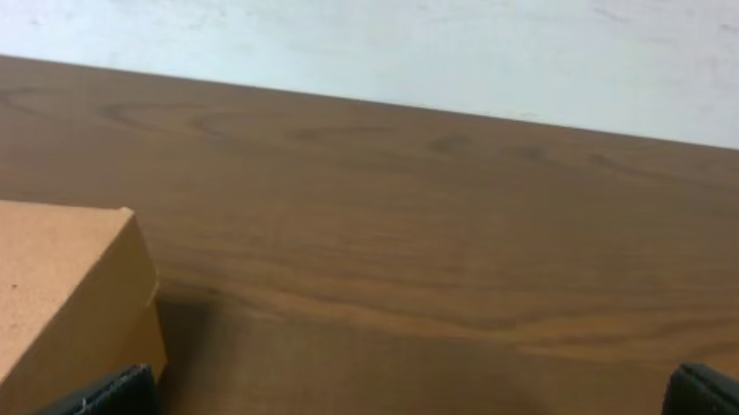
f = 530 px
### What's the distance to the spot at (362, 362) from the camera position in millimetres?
299 millimetres.

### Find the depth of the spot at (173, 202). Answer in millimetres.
415 millimetres.

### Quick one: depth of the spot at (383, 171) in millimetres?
477 millimetres.

